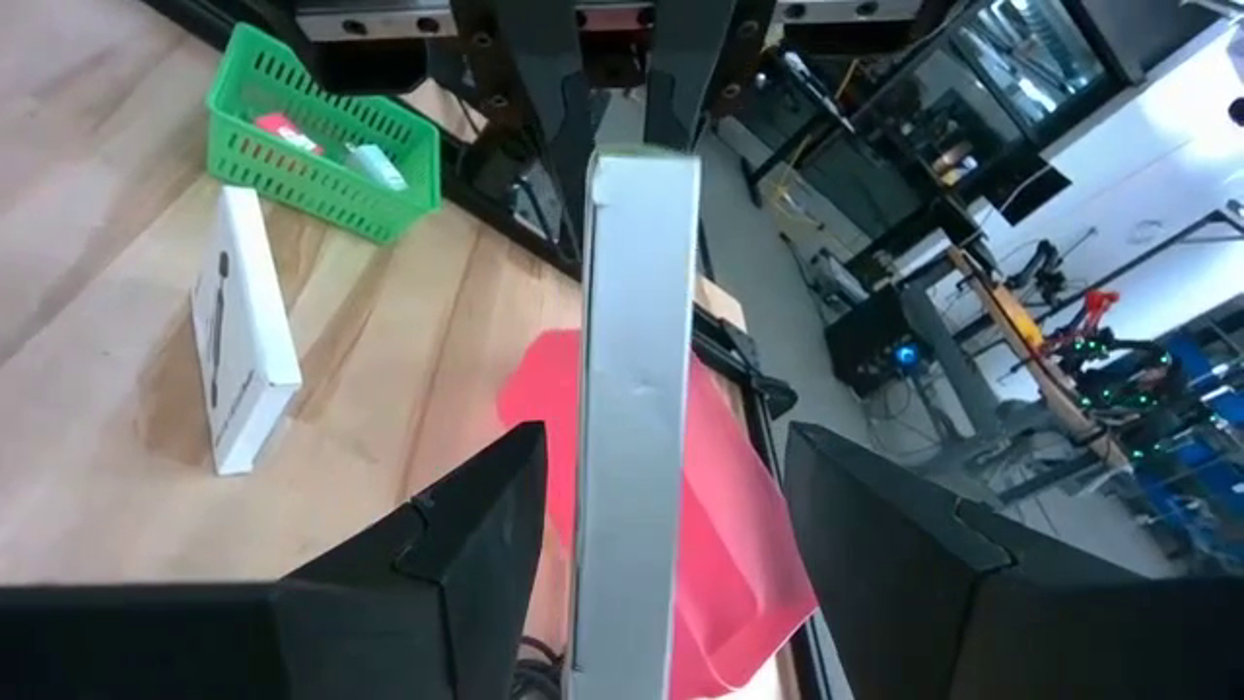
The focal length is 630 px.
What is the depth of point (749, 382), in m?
0.718
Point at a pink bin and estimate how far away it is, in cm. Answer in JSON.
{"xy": [745, 601], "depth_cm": 51.7}
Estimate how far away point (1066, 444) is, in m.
3.058
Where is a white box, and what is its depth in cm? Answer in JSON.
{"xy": [247, 356], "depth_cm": 27.5}
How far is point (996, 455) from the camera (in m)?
3.157
